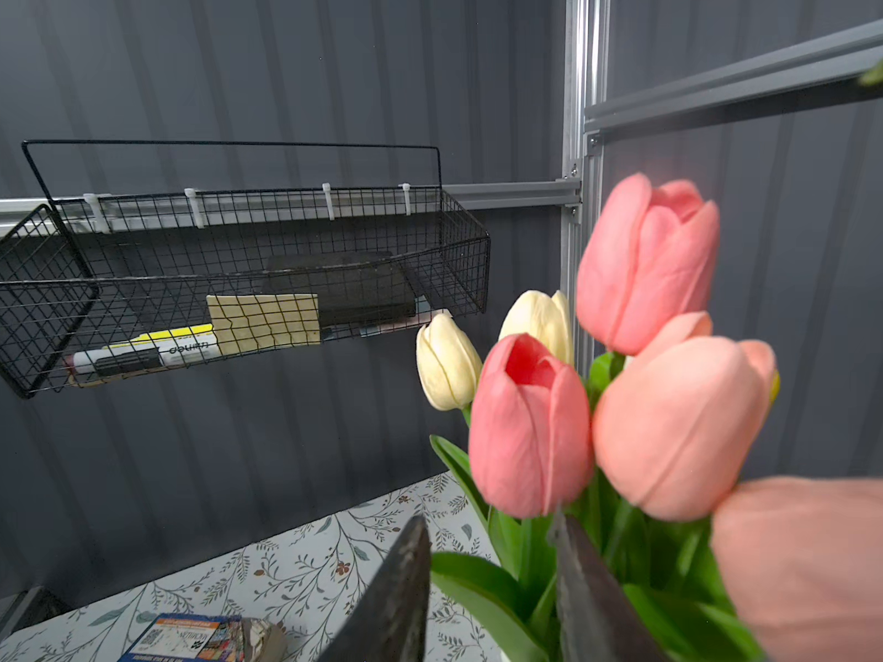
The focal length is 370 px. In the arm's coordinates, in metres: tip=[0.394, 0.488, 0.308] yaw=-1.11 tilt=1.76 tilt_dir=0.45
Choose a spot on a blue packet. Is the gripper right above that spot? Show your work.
Blue packet: at (185, 635)
Going straight down, the gripper lands at: (499, 535)
Offset right in the image ≈ -0.283 m
Offset up in the image ≈ 0.168 m (as if seen from straight overhead; perspective puts the point's pixel below the landing spot)
Image right, in the arm's axes = (cos(yaw), sin(yaw)) = (cos(-1.11), sin(-1.11)) = (0.445, -0.896)
Image up, in the arm's axes = (-sin(yaw), cos(yaw)) = (0.896, 0.445)
Move = offset right * image right + offset up * image up = -0.283 * (0.445, -0.896) + 0.168 * (0.896, 0.445) = (0.025, 0.328) m
Goal = tip + move = (0.394, 0.488) + (0.025, 0.328) = (0.419, 0.816) m
Length of the move = sqrt(0.025^2 + 0.328^2) = 0.329 m
Lined up (within 0.02 m)? 0.329 >= 0.02, so no
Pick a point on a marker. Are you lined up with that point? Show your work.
Marker: at (154, 349)
Going straight down, the gripper lands at: (499, 535)
Offset right in the image ≈ -0.271 m
Offset up in the image ≈ 0.197 m
Image right, in the arm's axes = (cos(yaw), sin(yaw)) = (cos(-1.11), sin(-1.11)) = (0.445, -0.896)
Image up, in the arm's axes = (-sin(yaw), cos(yaw)) = (0.896, 0.445)
Move = offset right * image right + offset up * image up = -0.271 * (0.445, -0.896) + 0.197 * (0.896, 0.445) = (0.056, 0.330) m
Goal = tip + move = (0.394, 0.488) + (0.056, 0.330) = (0.450, 0.818) m
Length of the move = sqrt(0.056^2 + 0.330^2) = 0.335 m
Lined up (within 0.02 m)? 0.335 >= 0.02, so no
